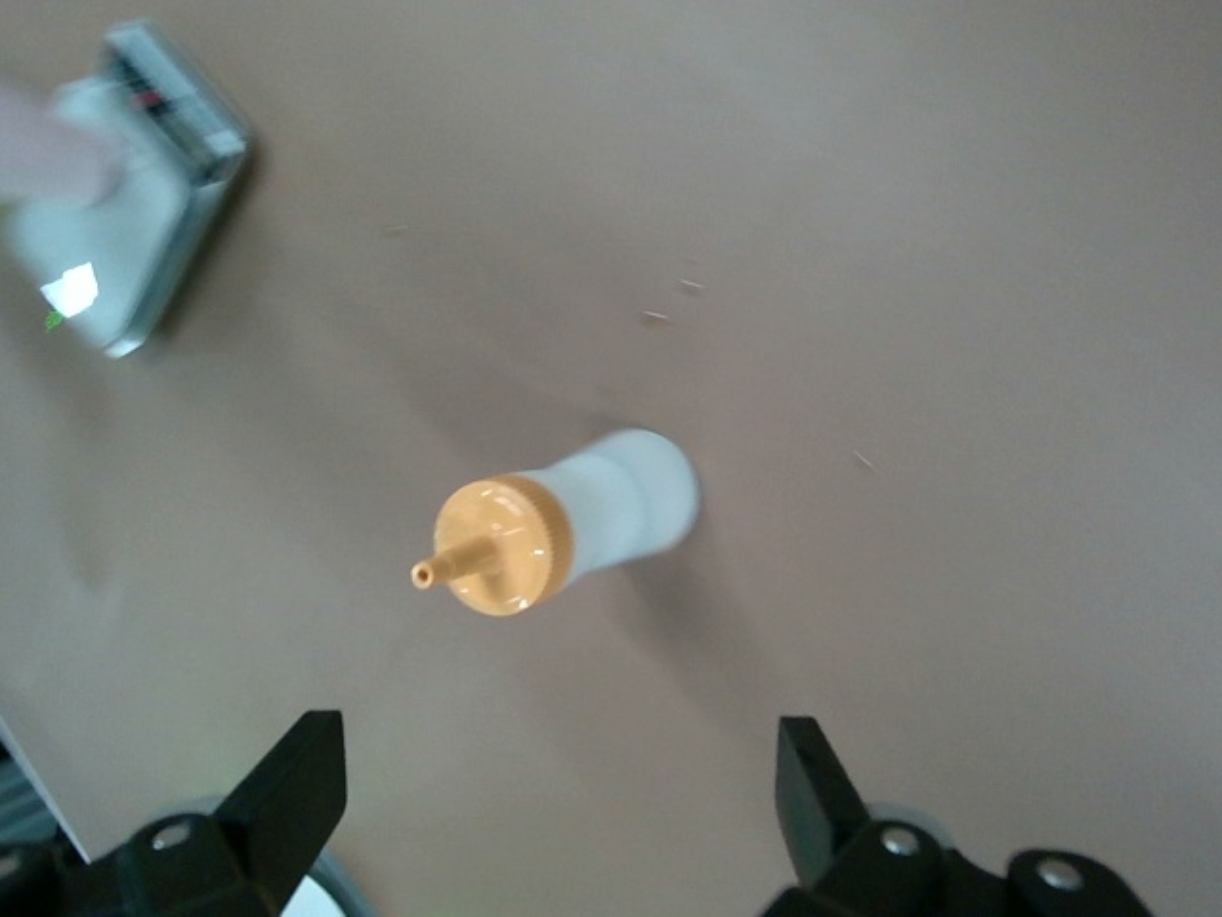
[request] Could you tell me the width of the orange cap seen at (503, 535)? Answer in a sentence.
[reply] To grasp the orange cap seen at (503, 535), the gripper must open about 5 centimetres.
